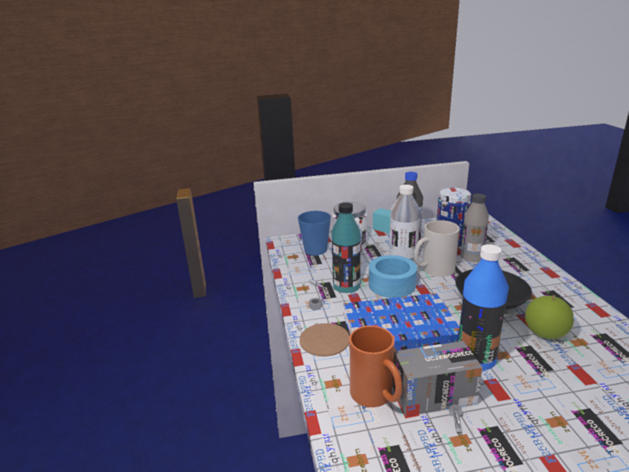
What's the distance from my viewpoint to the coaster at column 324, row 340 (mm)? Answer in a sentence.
The camera is 895 mm from the coaster at column 324, row 340.
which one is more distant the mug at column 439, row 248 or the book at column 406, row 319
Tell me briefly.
Probably the mug.
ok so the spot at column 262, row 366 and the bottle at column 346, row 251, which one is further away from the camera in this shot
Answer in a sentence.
The spot at column 262, row 366 is farther.
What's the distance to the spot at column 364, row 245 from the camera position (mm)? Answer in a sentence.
I'd estimate 1216 mm.
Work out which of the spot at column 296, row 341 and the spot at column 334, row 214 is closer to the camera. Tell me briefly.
Closer: the spot at column 296, row 341
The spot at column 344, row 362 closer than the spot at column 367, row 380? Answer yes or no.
no
